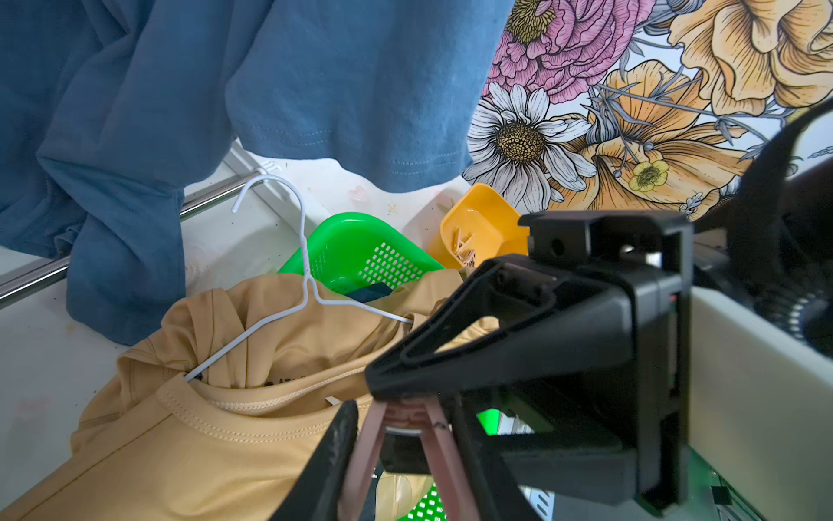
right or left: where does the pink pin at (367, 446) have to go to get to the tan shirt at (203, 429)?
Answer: Left.
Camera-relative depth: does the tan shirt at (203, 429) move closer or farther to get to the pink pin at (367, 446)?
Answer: Closer.
